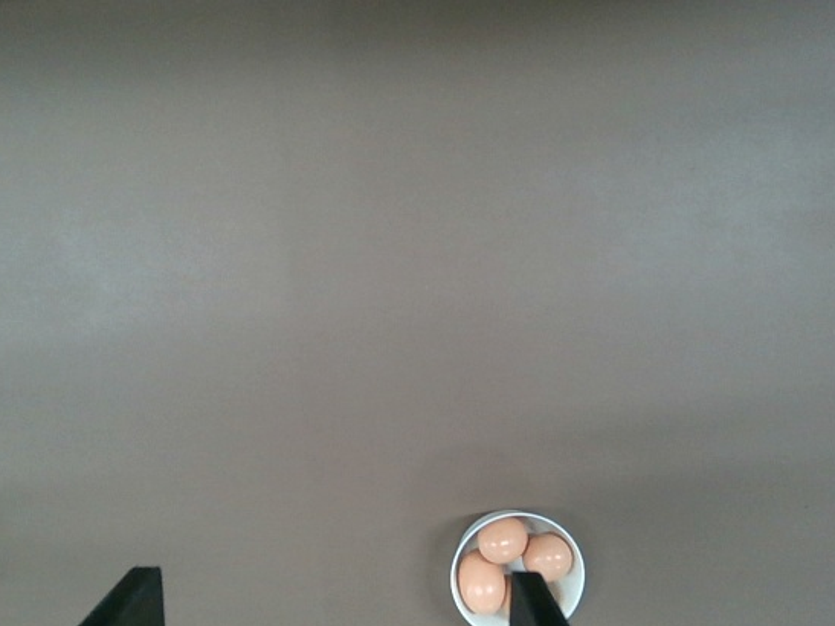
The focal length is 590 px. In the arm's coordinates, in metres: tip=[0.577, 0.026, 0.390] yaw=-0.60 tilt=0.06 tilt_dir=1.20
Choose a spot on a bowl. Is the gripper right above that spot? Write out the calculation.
Bowl: at (568, 588)
Spot straight below the gripper: (371, 410)
Error right in the picture ≈ 0.174 m
Error up in the picture ≈ -0.159 m
Picture right, in the arm's axes = (cos(yaw), sin(yaw)) = (cos(-0.60), sin(-0.60)) = (0.825, -0.565)
Picture up, in the arm's axes = (-sin(yaw), cos(yaw)) = (0.565, 0.825)
Move = error right × picture right + error up × picture up = 0.174 × (0.825, -0.565) + (-0.159) × (0.565, 0.825) = (0.054, -0.229) m
Goal = tip + move = (0.577, 0.026) + (0.054, -0.229) = (0.631, -0.203) m
Distance to move = √(0.054² + (-0.229)²) = 0.235 m
Lined up (within 0.02 m)? 0.235 ≥ 0.02, so no
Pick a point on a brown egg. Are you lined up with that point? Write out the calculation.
Brown egg: at (480, 579)
Spot straight below the gripper: (371, 410)
Error right in the picture ≈ 0.094 m
Error up in the picture ≈ -0.146 m
Picture right, in the arm's axes = (cos(yaw), sin(yaw)) = (cos(-0.60), sin(-0.60)) = (0.825, -0.565)
Picture up, in the arm's axes = (-sin(yaw), cos(yaw)) = (0.565, 0.825)
Move = error right × picture right + error up × picture up = 0.094 × (0.825, -0.565) + (-0.146) × (0.565, 0.825) = (-0.005, -0.174) m
Goal = tip + move = (0.577, 0.026) + (-0.005, -0.174) = (0.572, -0.148) m
Distance to move = √((-0.005)² + (-0.174)²) = 0.174 m
Lined up (within 0.02 m)? 0.174 ≥ 0.02, so no
